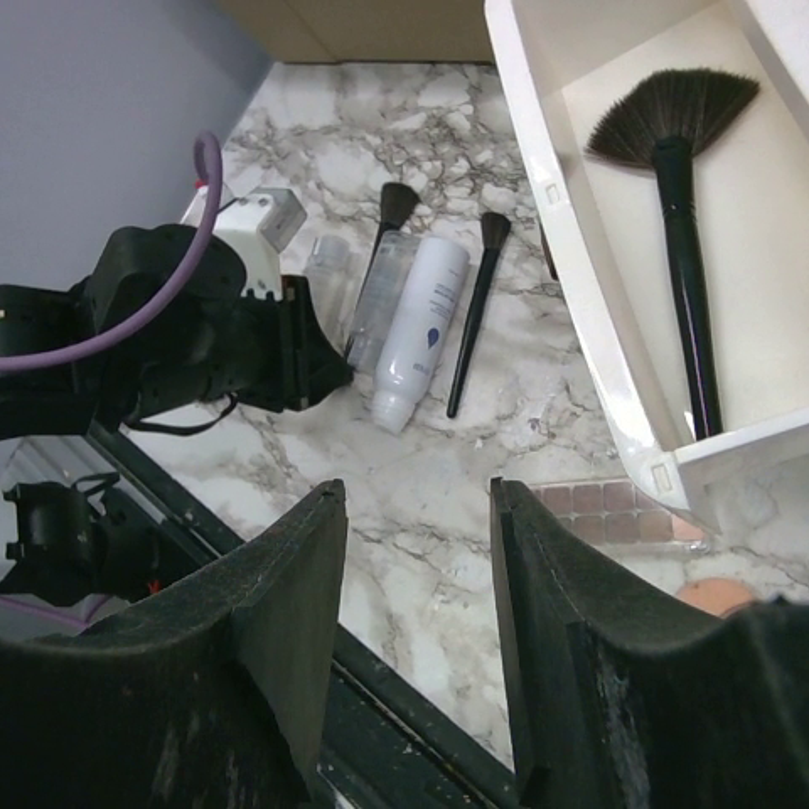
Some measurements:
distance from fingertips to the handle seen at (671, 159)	0.229 metres.
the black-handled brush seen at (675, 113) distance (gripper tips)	0.252 metres.
